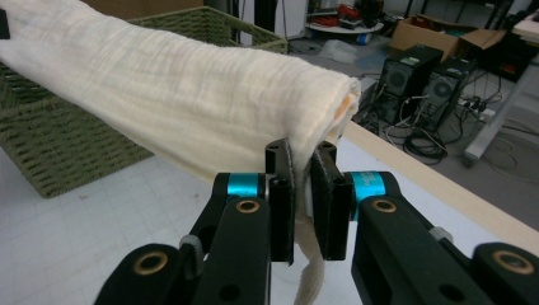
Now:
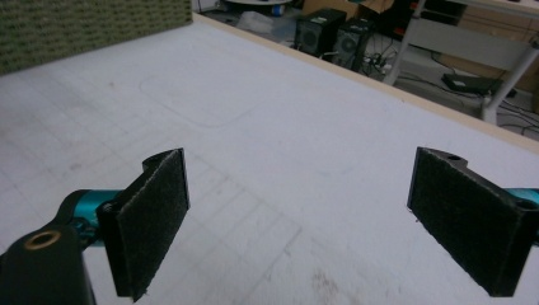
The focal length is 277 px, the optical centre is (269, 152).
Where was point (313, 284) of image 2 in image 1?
out of view
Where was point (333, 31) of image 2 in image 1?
[426, 73]
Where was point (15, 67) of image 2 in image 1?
[119, 167]
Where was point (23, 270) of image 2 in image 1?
on the gripper
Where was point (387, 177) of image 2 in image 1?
out of view
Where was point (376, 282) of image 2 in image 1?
out of view
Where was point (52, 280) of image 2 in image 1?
on the gripper
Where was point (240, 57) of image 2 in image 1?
hidden
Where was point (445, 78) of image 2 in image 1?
out of view
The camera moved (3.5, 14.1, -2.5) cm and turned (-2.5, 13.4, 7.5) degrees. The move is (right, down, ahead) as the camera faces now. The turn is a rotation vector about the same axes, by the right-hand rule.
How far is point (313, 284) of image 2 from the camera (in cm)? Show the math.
In image 1: out of view, so can't triangulate
Depth ≈ 18.2 cm
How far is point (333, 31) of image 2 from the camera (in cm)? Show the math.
In image 1: (426, 73)
Lens distortion: small
Without the rotation = (426, 73) rotated by (2.5, -13.4, -7.5) degrees = (340, 53)
Parallax in y = 53 - 31 = 22 px
Pixels from centre = 53 - 152 = -99 px
Depth = (focal length · move down - pixels from centre · move ahead) / parallax = (277 · 14.1 - (-99) · (-2.5)) / 22 = (3905.7 - 247.5) / 22 = 3658.2 / 22 = 166.3 cm
